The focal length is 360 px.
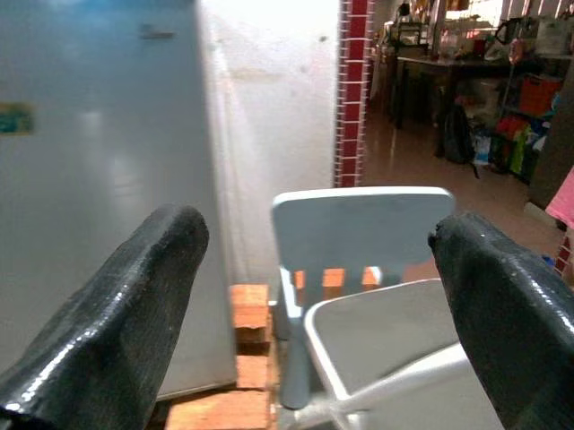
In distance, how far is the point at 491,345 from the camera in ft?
0.246

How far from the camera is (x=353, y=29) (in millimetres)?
897

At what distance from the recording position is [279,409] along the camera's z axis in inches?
34.58

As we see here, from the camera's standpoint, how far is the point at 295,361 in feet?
2.815

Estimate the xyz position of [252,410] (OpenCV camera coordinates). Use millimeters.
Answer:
(-77, 445, 807)

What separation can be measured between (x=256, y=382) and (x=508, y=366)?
885 mm

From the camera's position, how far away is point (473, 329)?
0.081 metres

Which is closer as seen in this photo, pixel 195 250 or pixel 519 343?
pixel 519 343

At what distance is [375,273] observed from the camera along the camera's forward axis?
2.648 feet

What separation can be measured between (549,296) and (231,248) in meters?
1.102

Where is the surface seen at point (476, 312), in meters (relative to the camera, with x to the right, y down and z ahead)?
(0.042, 0.022, 0.080)

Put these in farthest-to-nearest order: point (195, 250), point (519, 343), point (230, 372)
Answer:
point (230, 372) > point (195, 250) > point (519, 343)

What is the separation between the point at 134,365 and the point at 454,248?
7.5 centimetres

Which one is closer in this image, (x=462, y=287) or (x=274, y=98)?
(x=462, y=287)

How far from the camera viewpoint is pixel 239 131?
0.978 meters

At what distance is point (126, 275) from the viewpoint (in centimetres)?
6.5

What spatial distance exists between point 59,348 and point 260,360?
3.053 feet

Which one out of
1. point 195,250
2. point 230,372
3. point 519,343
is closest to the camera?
point 519,343

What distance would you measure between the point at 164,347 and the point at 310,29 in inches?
37.06

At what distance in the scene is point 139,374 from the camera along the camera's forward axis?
0.067 meters

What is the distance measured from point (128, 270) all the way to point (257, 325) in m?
0.946

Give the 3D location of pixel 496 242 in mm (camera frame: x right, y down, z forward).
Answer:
(46, 7, 78)

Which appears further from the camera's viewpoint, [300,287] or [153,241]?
[300,287]
